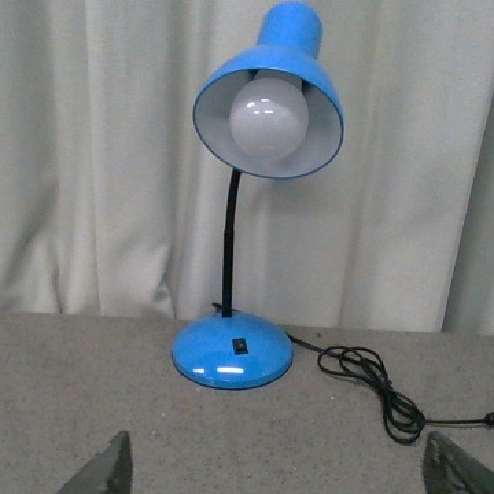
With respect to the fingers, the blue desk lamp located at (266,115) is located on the right.
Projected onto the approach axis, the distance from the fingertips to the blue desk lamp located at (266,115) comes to 13.4 in.
